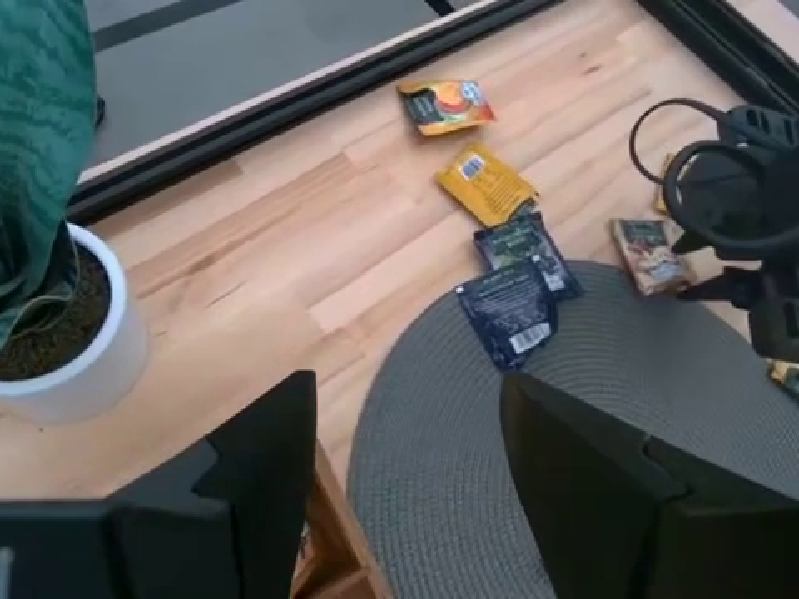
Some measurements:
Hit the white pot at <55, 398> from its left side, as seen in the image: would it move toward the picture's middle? yes
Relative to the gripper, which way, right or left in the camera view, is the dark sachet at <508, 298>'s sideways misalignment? right
